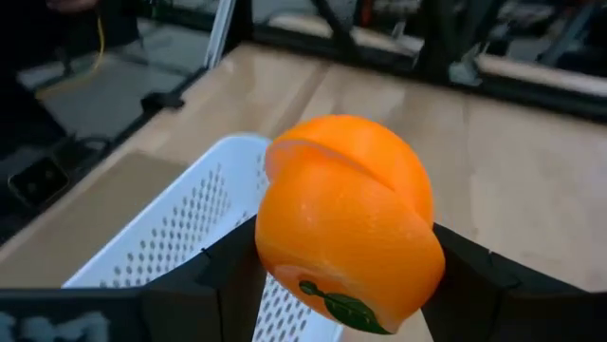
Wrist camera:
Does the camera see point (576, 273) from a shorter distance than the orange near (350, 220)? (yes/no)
No

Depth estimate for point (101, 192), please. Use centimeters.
Around 30.3cm

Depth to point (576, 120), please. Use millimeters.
Around 475mm

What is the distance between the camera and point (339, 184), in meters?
Around 0.073m

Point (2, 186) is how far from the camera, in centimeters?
Around 25.8cm

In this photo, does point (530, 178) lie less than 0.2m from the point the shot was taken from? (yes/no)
No

